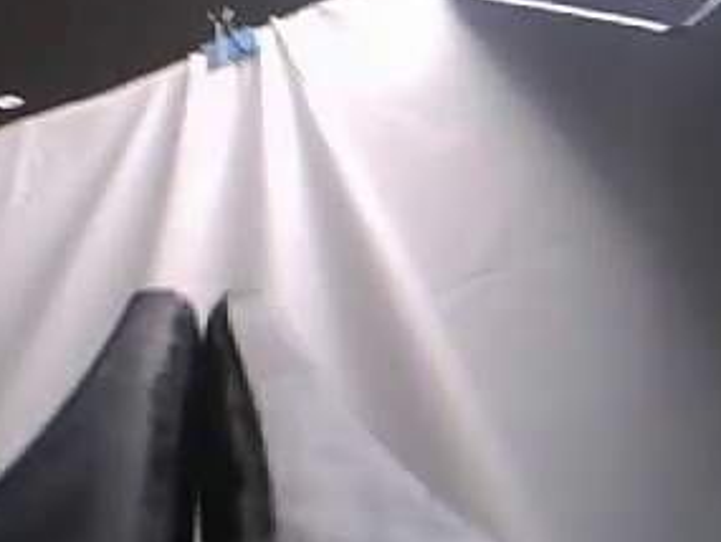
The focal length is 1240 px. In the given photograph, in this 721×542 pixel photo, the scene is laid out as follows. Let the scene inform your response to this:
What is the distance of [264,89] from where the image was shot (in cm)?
101.8

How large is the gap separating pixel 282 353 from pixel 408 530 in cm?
2.7

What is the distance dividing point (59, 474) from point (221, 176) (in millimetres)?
916

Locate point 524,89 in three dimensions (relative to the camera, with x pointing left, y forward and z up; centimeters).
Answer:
(-13.1, 101.1, 14.4)

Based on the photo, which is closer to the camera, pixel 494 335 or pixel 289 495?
pixel 289 495

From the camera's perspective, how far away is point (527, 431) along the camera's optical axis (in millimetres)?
891

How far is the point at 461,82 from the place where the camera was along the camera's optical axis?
102.5cm

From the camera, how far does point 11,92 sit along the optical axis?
3.45 m

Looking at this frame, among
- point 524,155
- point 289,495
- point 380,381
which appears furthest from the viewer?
point 524,155

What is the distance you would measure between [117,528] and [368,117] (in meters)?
0.96

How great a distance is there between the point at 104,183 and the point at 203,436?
0.95 metres

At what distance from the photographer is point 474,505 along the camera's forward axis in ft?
2.78

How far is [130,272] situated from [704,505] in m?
0.43

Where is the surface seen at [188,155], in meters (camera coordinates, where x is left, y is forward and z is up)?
(0.137, 0.997, 0.091)

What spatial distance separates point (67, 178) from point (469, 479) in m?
0.42

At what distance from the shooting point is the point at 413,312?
912 mm

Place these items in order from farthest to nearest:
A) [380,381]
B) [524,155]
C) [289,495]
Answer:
[524,155]
[380,381]
[289,495]

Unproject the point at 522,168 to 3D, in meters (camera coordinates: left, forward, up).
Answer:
(-0.123, 0.983, 0.080)

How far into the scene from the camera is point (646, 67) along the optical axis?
98.1 cm

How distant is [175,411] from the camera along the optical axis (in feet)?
0.30

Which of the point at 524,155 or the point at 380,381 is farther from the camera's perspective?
the point at 524,155

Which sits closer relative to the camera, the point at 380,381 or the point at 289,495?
the point at 289,495

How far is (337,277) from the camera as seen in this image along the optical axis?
3.078 ft
